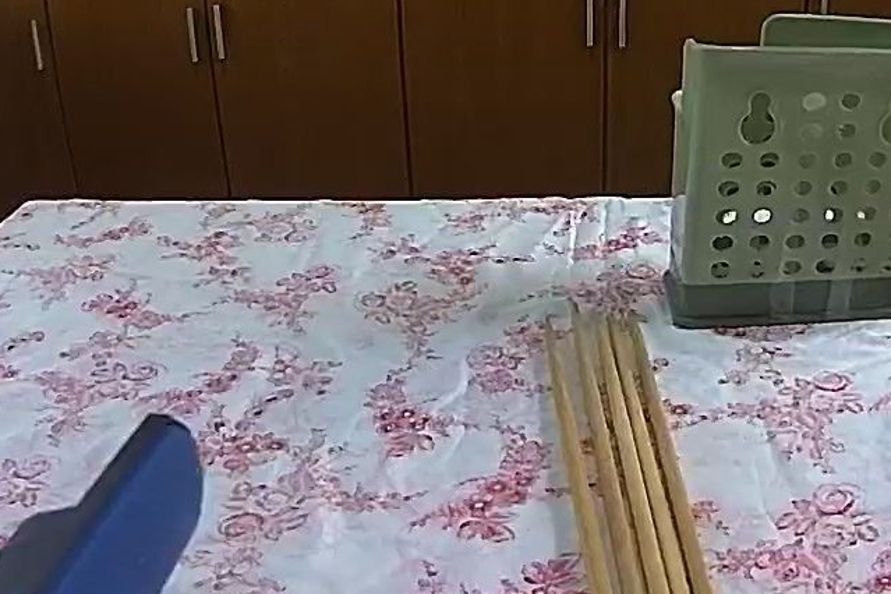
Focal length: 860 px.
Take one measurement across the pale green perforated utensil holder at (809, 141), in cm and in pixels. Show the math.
Actual span ≈ 15.3 cm
Opposite edges: (807, 321), (821, 16)
Span in pixels = √((821 − 807)² + (321 − 16)²) = 305 px
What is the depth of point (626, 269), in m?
0.467
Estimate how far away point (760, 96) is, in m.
0.365
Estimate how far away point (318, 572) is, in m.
0.262
